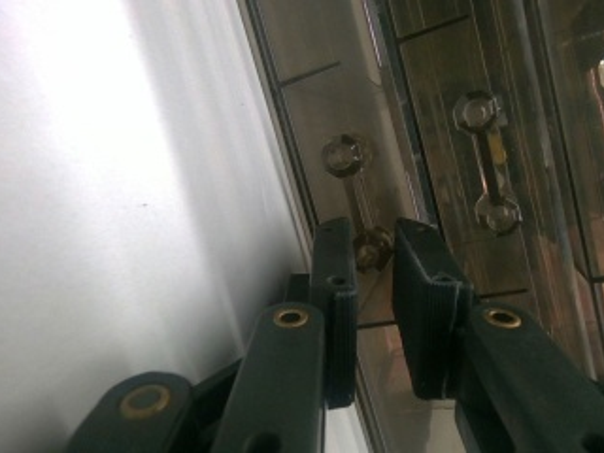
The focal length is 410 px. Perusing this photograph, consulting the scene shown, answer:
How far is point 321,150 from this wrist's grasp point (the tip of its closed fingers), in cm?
3.1

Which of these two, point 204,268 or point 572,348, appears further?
point 572,348

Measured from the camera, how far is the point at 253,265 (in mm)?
93

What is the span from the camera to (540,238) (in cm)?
10.0

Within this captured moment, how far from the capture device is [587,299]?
0.099 metres

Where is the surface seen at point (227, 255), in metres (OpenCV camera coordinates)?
(-0.015, 0.006, 0.084)

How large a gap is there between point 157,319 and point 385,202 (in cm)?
6.7

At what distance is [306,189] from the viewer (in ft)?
0.383

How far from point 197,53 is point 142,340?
0.061 metres

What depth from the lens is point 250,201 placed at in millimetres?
97

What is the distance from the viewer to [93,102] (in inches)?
2.47

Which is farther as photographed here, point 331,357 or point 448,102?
point 448,102

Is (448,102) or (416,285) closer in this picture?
(416,285)

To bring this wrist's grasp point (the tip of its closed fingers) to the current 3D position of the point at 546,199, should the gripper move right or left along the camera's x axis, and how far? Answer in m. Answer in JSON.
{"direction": "right", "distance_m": 0.044}

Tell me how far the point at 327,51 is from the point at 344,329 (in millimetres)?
76

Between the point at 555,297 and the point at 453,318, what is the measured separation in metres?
0.052

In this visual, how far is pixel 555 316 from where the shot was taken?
0.102m

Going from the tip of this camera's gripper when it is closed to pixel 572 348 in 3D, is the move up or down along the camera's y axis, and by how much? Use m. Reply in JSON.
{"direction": "down", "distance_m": 0.023}

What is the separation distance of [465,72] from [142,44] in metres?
0.073

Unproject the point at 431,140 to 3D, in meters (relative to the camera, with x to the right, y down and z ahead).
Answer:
(0.033, -0.022, 0.103)

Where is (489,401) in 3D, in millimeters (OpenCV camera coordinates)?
(28, 26, 58)

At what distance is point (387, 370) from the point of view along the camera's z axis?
4.16 inches

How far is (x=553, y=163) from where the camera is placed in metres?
0.095

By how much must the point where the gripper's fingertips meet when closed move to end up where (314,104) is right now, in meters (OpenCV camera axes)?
(-0.013, -0.042, 0.001)

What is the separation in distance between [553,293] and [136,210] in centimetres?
10.0
